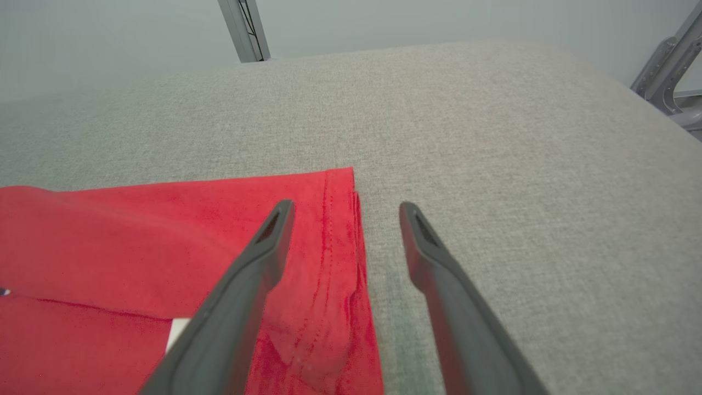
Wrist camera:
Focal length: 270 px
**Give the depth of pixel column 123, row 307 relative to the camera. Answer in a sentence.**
The camera is separated from pixel column 123, row 307 by 12.9 centimetres.

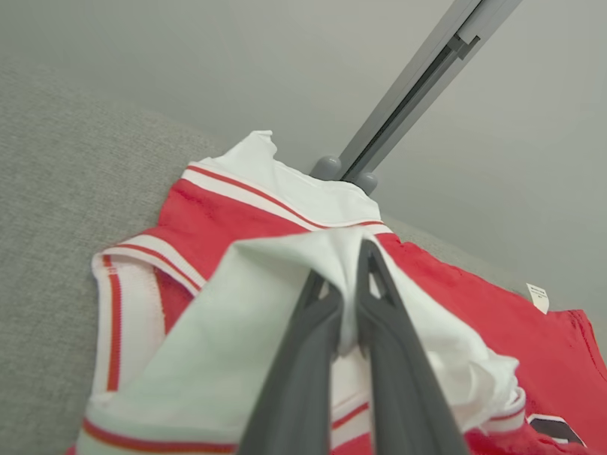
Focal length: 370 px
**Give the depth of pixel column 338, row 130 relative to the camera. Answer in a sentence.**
The camera is separated from pixel column 338, row 130 by 57.4 centimetres.

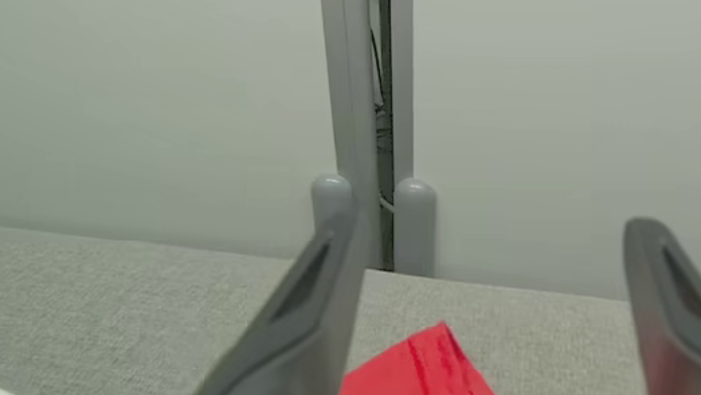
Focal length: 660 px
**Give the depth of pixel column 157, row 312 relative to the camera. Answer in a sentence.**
The camera is separated from pixel column 157, row 312 by 32.3 centimetres.

